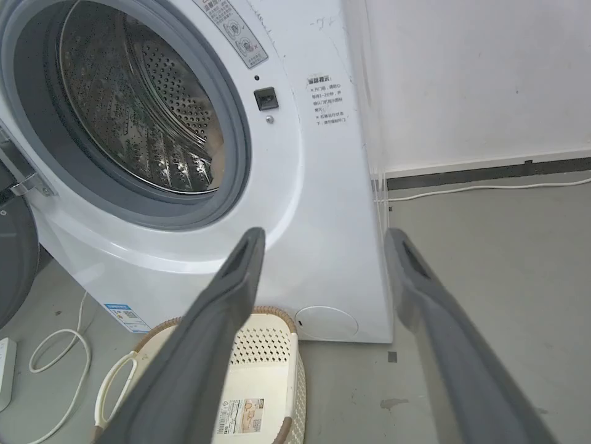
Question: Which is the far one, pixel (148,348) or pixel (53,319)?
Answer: Pixel (53,319)

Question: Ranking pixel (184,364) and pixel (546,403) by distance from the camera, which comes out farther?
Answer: Pixel (546,403)

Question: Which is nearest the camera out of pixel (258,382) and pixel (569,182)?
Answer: Pixel (258,382)

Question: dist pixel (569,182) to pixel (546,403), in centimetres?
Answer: 60.5 cm

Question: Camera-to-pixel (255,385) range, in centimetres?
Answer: 57.7 cm

